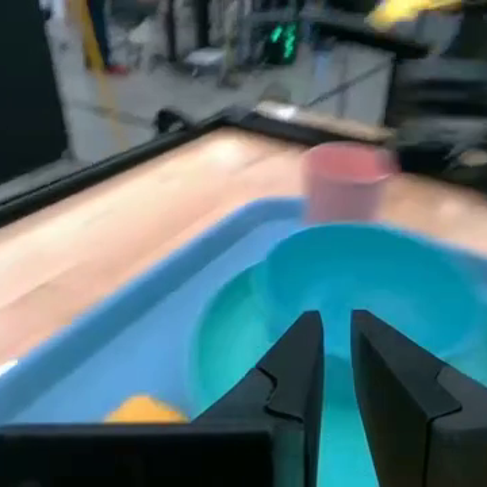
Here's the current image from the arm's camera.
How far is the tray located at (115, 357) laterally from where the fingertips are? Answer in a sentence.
Lining my fingers up with the tray takes a sideways move of 0.143 m to the left.
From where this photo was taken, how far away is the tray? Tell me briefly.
The tray sits 0.329 m from the camera.
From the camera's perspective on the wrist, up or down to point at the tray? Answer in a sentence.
As shown by the wrist cam, the gripper reaches the tray in aim by moving down.
